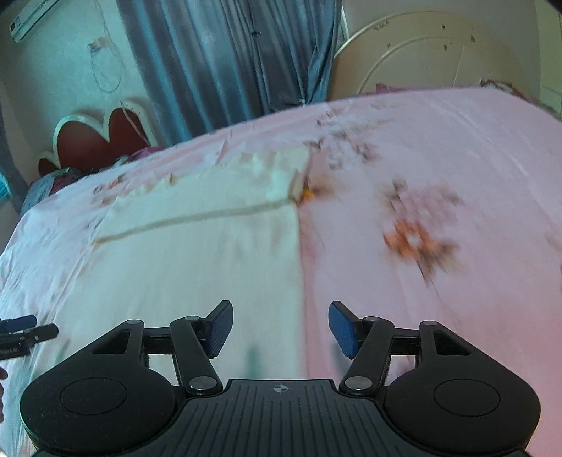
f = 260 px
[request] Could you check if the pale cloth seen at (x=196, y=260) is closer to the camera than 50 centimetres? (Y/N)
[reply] Y.
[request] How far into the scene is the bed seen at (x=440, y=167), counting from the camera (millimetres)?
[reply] About 319 millimetres.
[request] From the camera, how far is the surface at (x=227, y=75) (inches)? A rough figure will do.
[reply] About 56 inches.
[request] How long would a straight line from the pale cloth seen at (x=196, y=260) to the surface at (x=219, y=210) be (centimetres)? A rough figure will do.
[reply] About 9 centimetres.
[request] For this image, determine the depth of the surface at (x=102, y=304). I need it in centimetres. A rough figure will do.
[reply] About 27 centimetres.
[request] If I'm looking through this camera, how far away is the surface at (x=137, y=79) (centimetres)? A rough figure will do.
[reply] About 140 centimetres.
